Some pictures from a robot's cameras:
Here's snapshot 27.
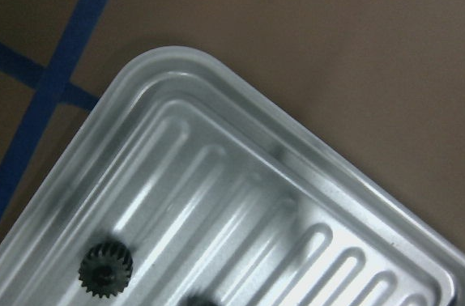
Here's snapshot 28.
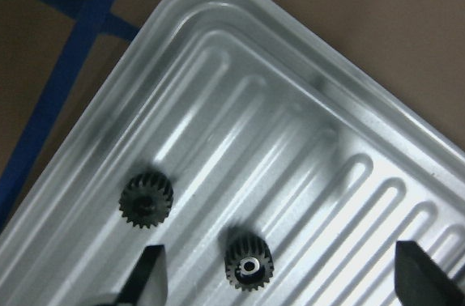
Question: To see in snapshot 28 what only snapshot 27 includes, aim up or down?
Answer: up

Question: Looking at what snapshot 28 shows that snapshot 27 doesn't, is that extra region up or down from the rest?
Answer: down

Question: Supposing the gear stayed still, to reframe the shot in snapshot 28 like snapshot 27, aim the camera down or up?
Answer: up

